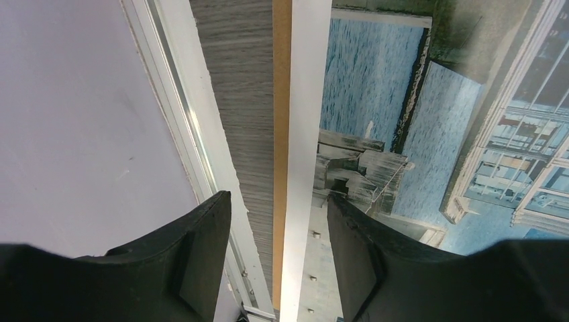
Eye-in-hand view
teleop check: sideways distance from claw to the white metal rail at <188, 101> (m)?
left by 0.056m
Find the distance between the brown backing board at <282, 101> and the camera. I need it in m.
0.128m
Please check if the fingers are aligned to the brown backing board at <282, 101> within 0.03m. Return a boolean.
false
